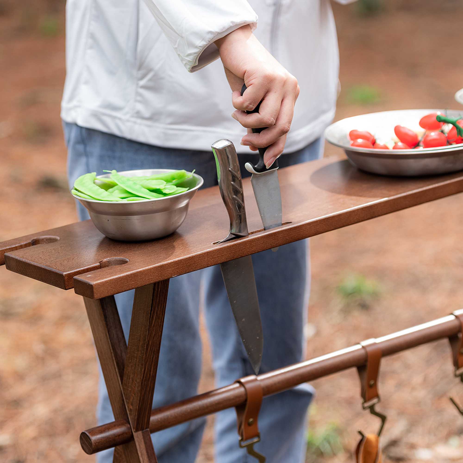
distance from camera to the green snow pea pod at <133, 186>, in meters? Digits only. 1.14
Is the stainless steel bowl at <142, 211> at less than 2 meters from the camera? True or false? True.
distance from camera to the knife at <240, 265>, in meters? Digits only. 1.19
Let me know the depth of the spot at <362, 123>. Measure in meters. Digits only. 1.48
